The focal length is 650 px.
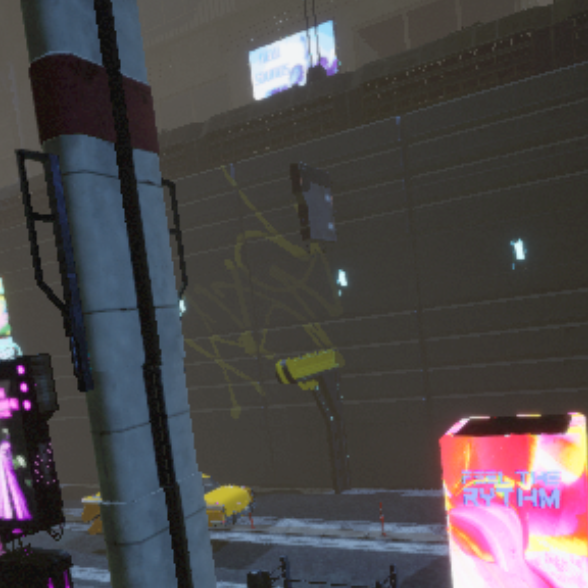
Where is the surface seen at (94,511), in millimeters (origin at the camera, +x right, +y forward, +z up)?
(-5918, 18025, -6445)

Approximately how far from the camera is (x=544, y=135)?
66.5 ft

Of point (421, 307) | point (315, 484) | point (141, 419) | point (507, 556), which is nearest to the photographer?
point (141, 419)

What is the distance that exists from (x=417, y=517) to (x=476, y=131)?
11.4 m

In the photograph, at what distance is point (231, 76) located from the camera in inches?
1641

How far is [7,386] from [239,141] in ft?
51.0

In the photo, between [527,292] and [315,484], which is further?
[315,484]

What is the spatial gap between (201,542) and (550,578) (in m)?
7.79

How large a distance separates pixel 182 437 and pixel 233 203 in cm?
1464

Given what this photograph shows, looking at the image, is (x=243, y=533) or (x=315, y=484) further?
(x=315, y=484)

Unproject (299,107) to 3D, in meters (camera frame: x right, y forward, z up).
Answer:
(-0.01, 23.98, 6.11)

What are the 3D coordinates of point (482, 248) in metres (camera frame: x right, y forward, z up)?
(5.56, 21.09, 1.16)

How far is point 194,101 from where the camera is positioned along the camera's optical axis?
43048mm

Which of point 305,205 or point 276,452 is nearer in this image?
point 305,205

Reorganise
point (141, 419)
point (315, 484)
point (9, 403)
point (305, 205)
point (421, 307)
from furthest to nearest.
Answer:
point (315, 484) > point (421, 307) > point (305, 205) > point (9, 403) > point (141, 419)

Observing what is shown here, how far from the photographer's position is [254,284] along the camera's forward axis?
24.3 meters

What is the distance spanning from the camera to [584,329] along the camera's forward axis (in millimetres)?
19719

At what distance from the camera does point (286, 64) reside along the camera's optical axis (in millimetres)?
39986

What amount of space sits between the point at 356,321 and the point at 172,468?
1302cm

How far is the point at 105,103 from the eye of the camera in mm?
10270

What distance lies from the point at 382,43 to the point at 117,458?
109 ft

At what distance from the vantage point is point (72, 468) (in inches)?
1116

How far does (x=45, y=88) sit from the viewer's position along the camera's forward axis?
9681mm
